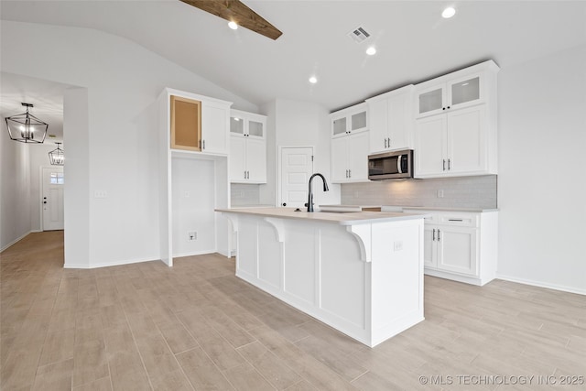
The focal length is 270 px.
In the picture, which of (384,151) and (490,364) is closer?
(490,364)

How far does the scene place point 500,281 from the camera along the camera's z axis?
3.37m

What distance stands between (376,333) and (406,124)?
314 cm

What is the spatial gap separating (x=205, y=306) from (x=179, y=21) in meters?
3.76

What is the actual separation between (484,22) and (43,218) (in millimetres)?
11392

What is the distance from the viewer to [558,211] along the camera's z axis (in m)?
3.04

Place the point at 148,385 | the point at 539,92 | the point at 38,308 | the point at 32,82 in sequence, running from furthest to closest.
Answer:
the point at 32,82 > the point at 539,92 > the point at 38,308 > the point at 148,385

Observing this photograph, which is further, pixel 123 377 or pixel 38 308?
pixel 38 308

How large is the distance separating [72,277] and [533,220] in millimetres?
5837

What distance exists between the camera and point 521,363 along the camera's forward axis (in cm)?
171

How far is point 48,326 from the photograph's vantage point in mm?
2275

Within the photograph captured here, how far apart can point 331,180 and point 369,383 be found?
414 cm

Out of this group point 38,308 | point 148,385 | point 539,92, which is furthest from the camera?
point 539,92

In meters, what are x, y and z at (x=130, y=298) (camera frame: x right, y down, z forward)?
(-1.73, 1.09, 2.91)

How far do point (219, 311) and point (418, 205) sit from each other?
131 inches

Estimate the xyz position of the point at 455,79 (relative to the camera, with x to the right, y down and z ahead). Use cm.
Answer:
(212, -152, 356)

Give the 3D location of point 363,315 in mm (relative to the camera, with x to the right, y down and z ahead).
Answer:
(500, 856, 1948)

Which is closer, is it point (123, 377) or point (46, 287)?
point (123, 377)

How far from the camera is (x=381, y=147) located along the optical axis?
4418mm

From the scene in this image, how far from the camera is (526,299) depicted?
2.76m

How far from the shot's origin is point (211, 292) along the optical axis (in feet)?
10.00

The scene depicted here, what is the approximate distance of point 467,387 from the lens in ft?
4.88

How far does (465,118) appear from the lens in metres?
3.46
